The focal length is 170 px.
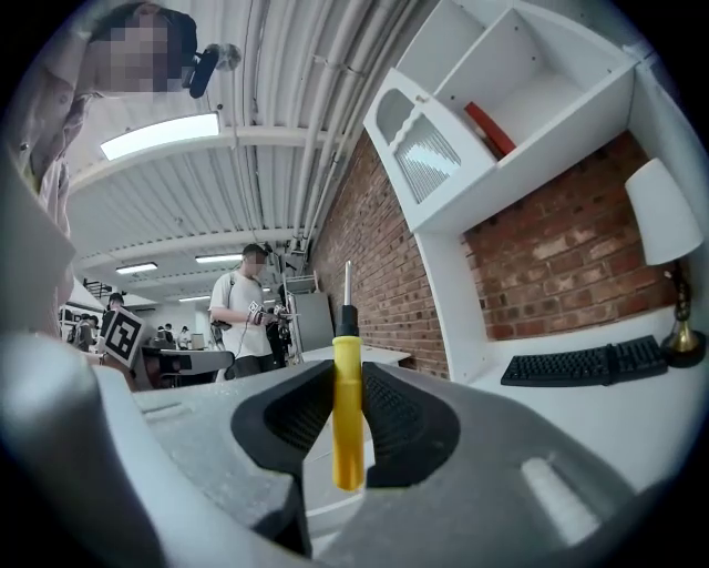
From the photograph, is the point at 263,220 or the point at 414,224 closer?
the point at 414,224

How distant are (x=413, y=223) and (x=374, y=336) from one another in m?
1.14

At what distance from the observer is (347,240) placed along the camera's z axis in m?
1.74

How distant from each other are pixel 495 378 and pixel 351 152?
192.7cm

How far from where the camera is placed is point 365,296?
1.51 m

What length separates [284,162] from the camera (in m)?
1.68

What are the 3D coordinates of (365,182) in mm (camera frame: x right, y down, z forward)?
(115, -830, 1291)

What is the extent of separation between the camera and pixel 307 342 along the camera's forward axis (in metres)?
2.19

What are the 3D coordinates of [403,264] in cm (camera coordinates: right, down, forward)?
(32.4, -10.2, 100.7)

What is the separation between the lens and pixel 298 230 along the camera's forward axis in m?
2.52

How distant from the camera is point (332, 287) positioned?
7.800 ft

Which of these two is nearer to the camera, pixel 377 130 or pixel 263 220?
pixel 377 130

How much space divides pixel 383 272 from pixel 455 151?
93.3 cm

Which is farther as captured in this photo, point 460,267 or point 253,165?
point 253,165

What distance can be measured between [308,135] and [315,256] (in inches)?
87.03

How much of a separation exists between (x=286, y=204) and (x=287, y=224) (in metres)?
0.55

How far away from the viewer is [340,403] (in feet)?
0.31

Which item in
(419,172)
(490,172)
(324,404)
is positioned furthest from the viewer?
(419,172)

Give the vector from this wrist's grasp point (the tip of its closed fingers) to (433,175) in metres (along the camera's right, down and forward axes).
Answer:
(0.233, -0.342, 0.282)

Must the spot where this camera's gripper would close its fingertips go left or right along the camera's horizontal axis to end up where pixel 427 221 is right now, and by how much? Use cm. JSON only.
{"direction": "right", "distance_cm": 22.8}

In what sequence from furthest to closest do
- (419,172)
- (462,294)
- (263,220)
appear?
1. (263,220)
2. (462,294)
3. (419,172)

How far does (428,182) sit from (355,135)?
4.376 ft

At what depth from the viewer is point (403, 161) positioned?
0.48 meters

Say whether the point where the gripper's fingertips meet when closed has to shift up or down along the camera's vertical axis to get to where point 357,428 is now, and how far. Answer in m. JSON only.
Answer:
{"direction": "down", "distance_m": 0.043}

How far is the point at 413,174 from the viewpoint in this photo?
454mm

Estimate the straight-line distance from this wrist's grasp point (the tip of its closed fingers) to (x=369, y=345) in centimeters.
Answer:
153.3

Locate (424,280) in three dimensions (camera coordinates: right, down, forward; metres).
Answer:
(0.397, -0.006, 0.863)
